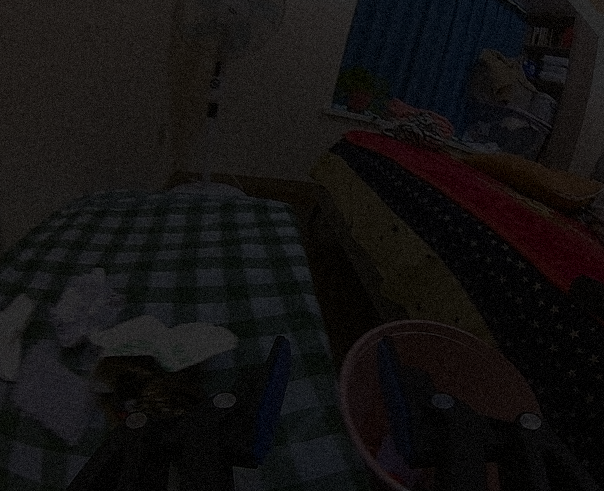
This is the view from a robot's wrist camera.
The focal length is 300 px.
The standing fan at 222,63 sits 108.6 cm from the camera.
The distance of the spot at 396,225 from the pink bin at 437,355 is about 32.6 cm.
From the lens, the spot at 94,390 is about 16.0 cm away.
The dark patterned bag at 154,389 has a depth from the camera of 17.7 cm.
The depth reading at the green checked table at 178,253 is 38.6 cm.
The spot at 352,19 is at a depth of 123.3 cm.
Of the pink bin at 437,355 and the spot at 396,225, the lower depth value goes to the pink bin at 437,355.
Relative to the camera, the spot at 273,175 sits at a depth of 161.1 cm.
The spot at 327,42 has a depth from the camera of 128.4 cm.
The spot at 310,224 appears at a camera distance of 137.4 cm.
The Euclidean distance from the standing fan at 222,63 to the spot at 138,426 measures 135.2 cm.
